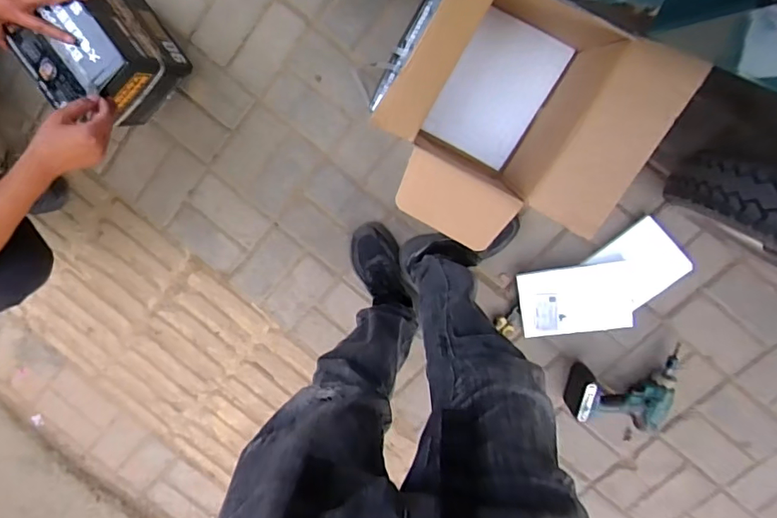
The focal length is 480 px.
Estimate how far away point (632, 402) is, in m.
1.005
